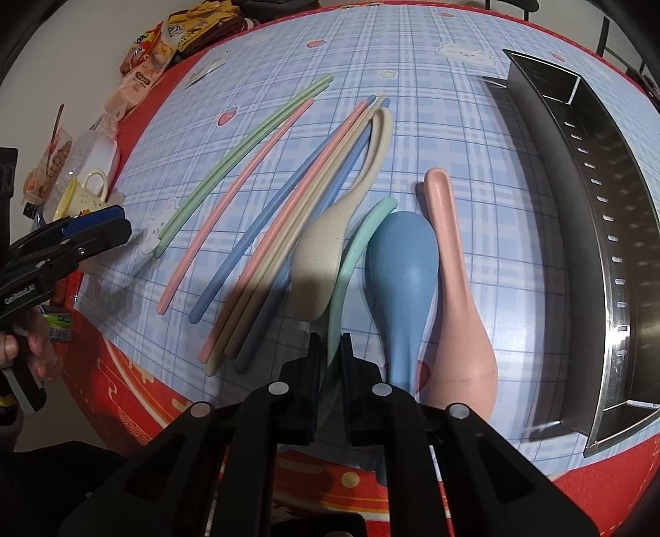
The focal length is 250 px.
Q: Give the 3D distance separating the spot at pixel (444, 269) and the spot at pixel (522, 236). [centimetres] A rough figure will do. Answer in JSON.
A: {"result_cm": 6}
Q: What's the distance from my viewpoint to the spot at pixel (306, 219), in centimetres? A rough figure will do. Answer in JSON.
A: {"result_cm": 16}
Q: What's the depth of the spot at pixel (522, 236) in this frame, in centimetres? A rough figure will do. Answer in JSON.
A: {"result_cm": 12}
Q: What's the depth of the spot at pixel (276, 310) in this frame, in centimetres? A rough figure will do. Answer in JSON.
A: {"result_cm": 15}
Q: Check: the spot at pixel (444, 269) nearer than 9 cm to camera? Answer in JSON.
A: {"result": false}
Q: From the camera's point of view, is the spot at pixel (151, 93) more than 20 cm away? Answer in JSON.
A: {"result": true}
